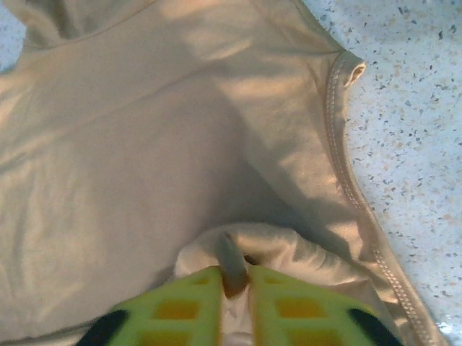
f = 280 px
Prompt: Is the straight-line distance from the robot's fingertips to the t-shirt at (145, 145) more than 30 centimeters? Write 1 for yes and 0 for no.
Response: 0

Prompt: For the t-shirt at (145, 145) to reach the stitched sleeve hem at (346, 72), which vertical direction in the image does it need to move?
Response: up

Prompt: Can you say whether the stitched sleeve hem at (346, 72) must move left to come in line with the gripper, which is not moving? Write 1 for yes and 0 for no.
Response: 1

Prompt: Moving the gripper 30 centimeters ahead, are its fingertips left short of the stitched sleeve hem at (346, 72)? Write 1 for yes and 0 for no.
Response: 0

